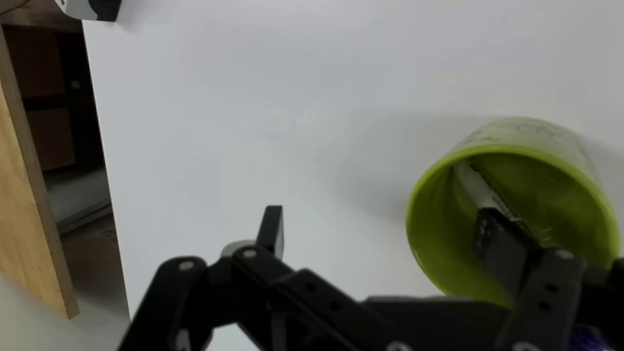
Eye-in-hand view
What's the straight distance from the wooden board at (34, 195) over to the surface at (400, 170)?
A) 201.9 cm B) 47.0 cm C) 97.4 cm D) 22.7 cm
C) 97.4 cm
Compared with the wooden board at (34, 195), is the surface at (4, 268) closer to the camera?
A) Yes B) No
B) No
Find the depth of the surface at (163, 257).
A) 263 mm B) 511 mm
B) 511 mm
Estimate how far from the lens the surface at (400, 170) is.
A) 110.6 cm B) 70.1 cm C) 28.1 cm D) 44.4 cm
C) 28.1 cm
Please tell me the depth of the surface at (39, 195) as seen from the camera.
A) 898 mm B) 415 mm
A) 898 mm
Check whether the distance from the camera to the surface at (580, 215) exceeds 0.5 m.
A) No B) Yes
A) No
